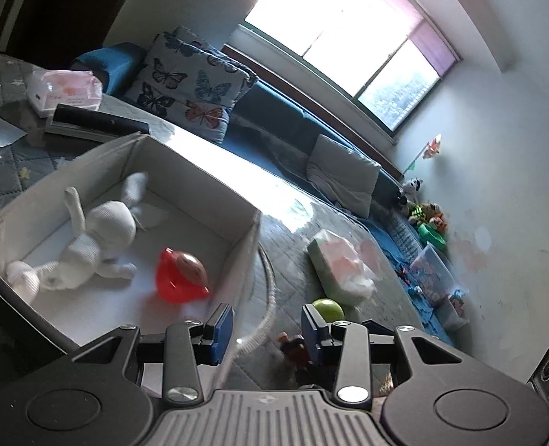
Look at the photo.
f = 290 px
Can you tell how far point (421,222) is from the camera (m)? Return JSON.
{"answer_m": 2.22}
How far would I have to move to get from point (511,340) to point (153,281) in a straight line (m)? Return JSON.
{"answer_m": 2.08}
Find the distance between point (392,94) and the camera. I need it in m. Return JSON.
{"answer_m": 2.75}
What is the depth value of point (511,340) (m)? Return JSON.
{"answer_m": 1.31}
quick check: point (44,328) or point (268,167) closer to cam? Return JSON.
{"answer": "point (44,328)"}
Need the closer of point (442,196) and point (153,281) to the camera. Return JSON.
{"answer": "point (153,281)"}
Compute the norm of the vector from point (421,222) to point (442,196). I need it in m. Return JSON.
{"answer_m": 0.32}
